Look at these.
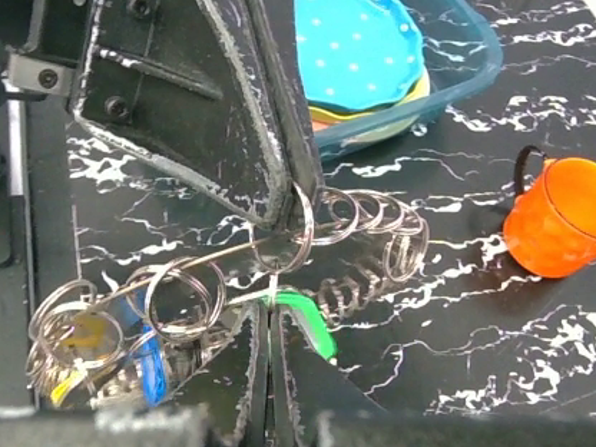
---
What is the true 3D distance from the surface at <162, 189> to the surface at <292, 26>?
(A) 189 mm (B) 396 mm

(B)

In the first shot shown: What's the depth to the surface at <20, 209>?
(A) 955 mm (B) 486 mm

(B)

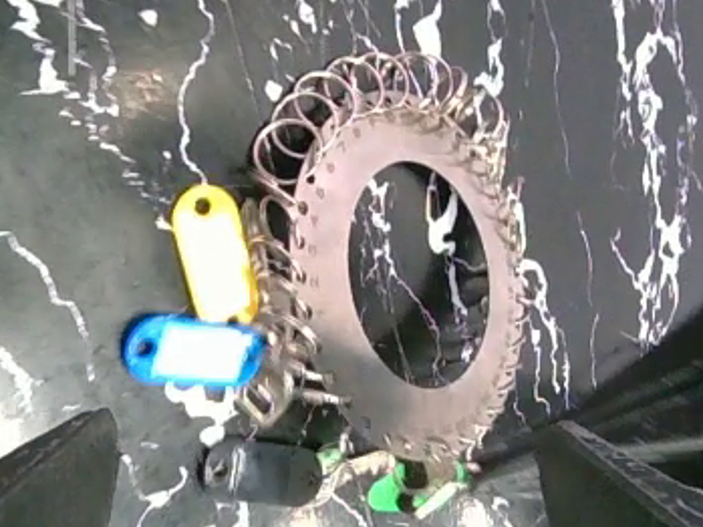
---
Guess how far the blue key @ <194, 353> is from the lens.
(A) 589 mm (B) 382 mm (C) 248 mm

(C)

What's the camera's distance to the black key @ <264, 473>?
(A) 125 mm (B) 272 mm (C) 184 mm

(B)

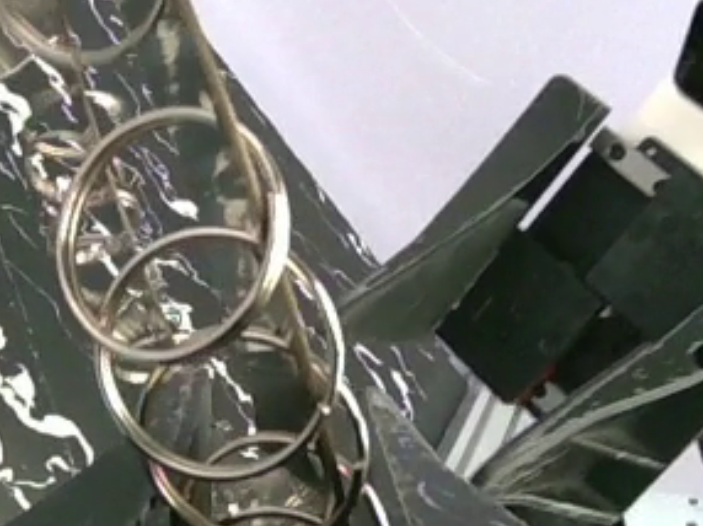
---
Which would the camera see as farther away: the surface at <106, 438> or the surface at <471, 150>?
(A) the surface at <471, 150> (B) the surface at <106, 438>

(A)

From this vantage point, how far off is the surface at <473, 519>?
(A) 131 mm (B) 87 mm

(B)

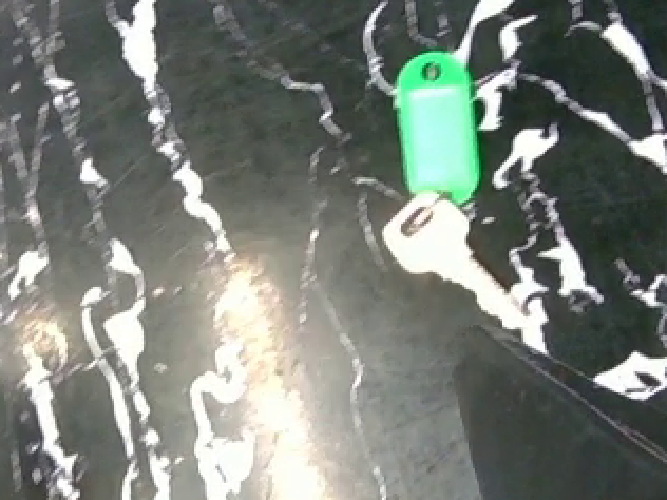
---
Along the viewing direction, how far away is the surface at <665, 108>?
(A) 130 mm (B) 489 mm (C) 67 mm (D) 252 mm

(D)

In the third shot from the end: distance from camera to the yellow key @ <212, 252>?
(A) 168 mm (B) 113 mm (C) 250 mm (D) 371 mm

(C)

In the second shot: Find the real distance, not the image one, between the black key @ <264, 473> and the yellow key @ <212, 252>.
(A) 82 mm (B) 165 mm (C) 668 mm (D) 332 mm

(A)

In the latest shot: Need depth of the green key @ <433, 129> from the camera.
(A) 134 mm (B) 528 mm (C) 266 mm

(C)

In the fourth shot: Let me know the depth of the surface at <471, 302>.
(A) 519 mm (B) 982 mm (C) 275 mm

(C)

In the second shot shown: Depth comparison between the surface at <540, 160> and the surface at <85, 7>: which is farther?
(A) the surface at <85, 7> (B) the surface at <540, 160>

(B)

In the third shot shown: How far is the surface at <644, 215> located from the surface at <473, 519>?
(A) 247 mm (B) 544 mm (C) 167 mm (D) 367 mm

(A)

